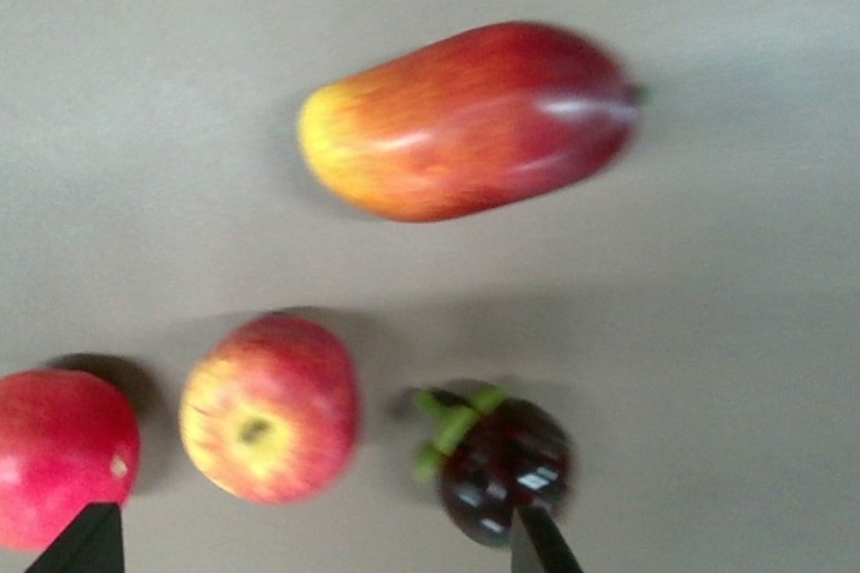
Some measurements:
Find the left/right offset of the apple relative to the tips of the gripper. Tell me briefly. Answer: I'd say 0.02 meters left.
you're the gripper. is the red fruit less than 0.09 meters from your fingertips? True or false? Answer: false
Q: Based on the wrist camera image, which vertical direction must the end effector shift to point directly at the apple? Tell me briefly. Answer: In the picture, up.
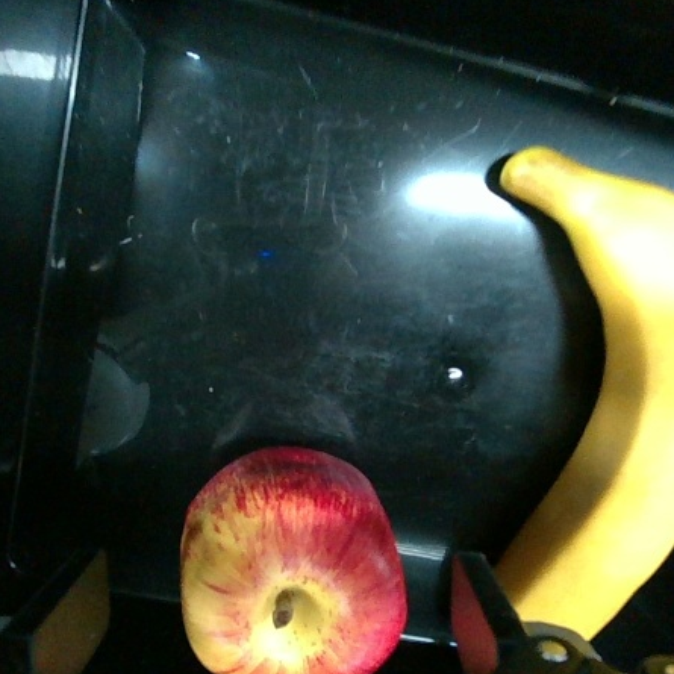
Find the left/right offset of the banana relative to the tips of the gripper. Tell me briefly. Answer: I'd say 0.11 meters right.
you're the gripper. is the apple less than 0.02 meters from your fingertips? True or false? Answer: true
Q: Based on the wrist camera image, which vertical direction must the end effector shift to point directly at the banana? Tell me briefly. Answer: In the picture, up.
